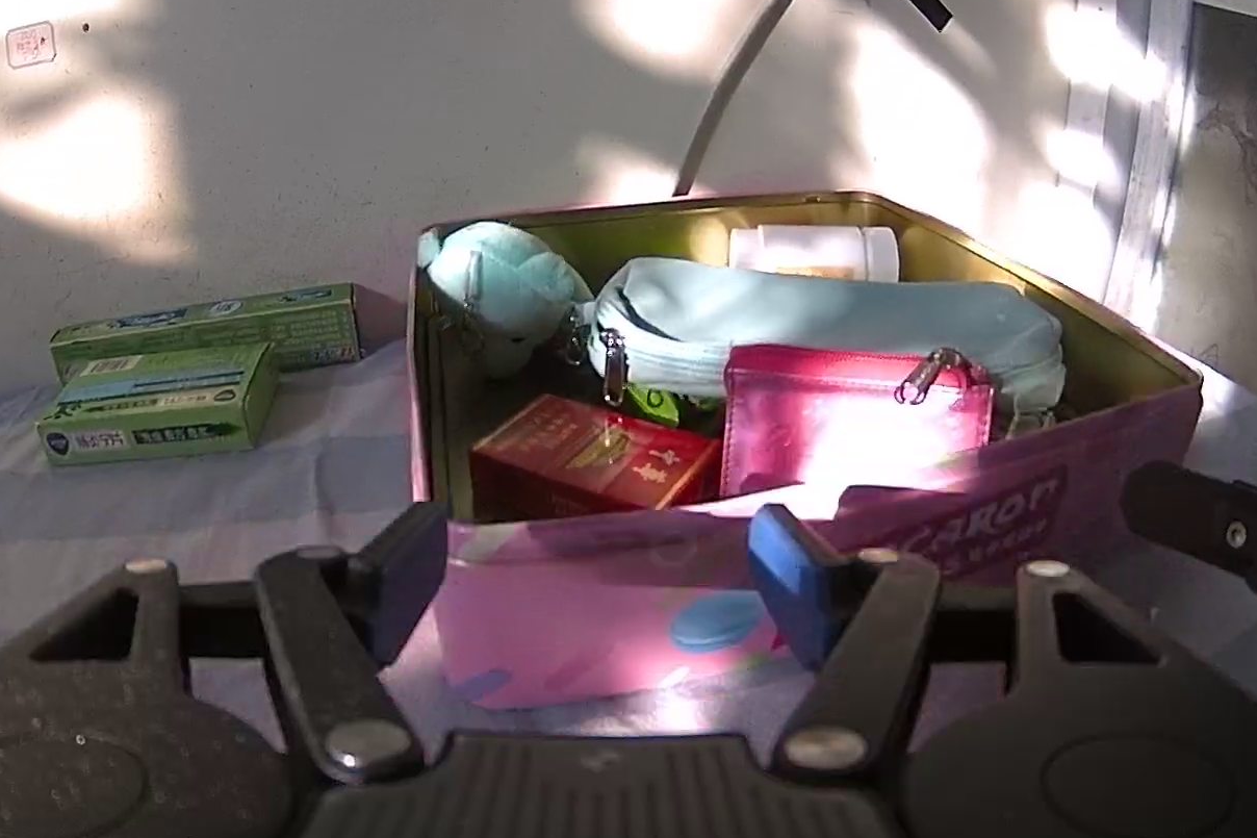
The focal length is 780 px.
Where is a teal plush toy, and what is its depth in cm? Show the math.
Pixel: (501, 293)
Endpoints: (470, 224), (546, 345)
Size in the image = √((546 - 470)² + (345 - 224)²) = 143 px
Actual size ≈ 7.0 cm
Distance = focal length × actual size / size in the image = 780 × 7.0 / 143 = 38.2 cm
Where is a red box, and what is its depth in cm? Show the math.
Pixel: (588, 454)
Endpoints: (470, 456), (719, 456)
Size in the image = 719 - 470 = 249 px
Actual size ≈ 9.7 cm
Distance = focal length × actual size / size in the image = 780 × 9.7 / 249 = 30.4 cm
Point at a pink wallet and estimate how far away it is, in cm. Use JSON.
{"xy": [834, 414], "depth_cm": 26.6}
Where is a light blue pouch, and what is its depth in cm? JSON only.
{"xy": [822, 319], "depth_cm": 34.1}
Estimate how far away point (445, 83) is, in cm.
42.4
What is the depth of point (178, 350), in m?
0.41
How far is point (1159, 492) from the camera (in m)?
0.14
